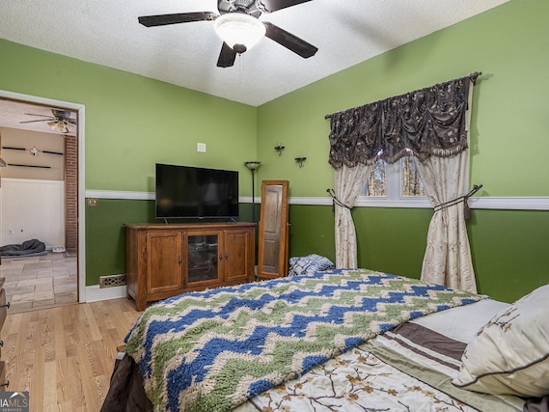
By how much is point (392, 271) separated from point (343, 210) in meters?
0.81

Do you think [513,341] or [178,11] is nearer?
[513,341]

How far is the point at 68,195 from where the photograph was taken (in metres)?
6.92

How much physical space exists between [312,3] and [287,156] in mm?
2104

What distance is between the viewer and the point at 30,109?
5.16 meters

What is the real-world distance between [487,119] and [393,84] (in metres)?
0.96

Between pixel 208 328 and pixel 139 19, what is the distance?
189 centimetres

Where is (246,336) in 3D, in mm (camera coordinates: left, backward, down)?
(103, -1110, 479)

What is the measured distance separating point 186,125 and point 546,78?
12.0 ft

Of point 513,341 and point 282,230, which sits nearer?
point 513,341

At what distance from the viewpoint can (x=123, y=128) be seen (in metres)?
3.59

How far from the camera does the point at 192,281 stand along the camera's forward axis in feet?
11.5

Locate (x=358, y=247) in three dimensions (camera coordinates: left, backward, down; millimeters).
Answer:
(-920, -3298, 454)

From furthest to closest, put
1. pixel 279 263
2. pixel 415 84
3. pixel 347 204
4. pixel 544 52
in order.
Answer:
pixel 279 263
pixel 347 204
pixel 415 84
pixel 544 52

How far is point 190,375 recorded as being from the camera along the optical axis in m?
0.89

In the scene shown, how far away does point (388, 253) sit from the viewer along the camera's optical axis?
9.95 ft

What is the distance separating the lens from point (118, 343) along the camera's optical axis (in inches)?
95.7

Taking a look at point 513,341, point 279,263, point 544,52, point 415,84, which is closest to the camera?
point 513,341

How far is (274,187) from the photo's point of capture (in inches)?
162

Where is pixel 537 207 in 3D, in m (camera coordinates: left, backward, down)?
(-1.86, -2.12, 0.01)

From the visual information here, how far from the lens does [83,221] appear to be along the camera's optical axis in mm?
3349

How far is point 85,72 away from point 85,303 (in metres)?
2.54

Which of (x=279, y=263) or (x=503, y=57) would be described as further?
(x=279, y=263)
